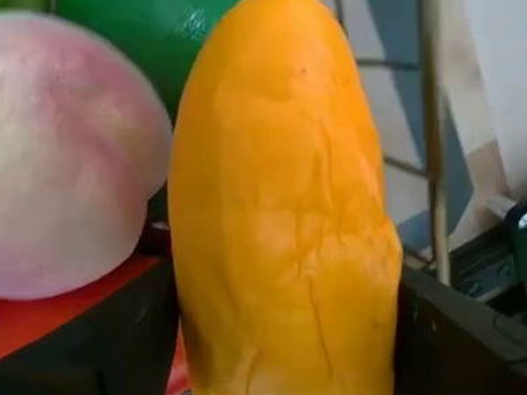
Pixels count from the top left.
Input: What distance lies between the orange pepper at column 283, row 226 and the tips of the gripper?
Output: 3.4 cm
